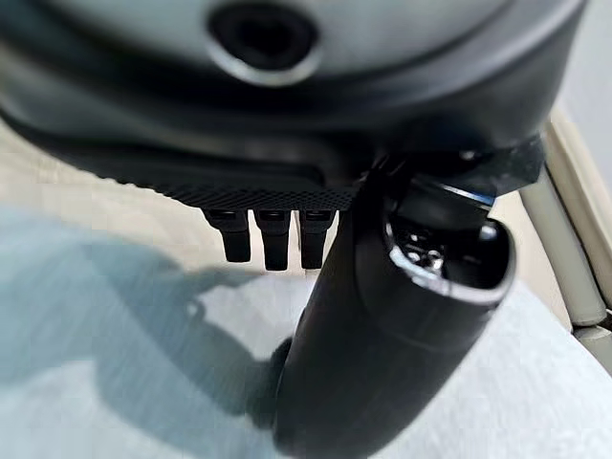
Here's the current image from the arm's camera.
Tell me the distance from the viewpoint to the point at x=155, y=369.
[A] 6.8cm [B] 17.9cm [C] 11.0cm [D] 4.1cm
C
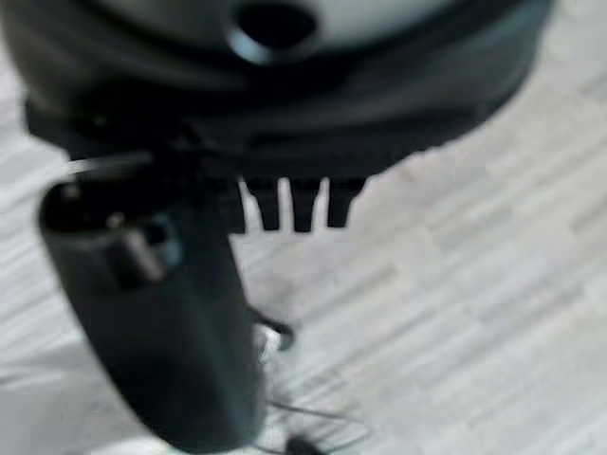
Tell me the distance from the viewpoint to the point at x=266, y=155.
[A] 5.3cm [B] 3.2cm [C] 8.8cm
A
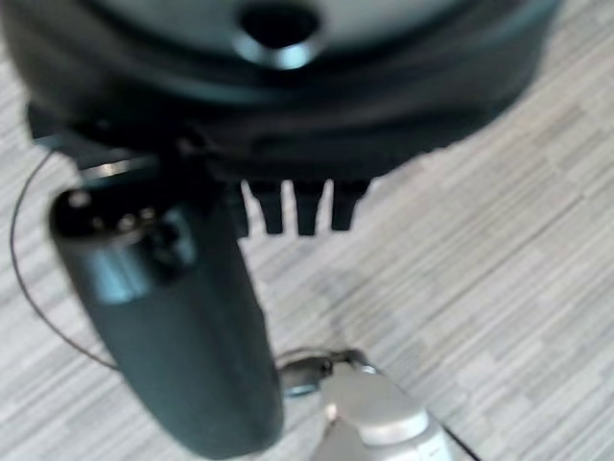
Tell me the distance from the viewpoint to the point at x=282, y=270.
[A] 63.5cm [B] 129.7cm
A
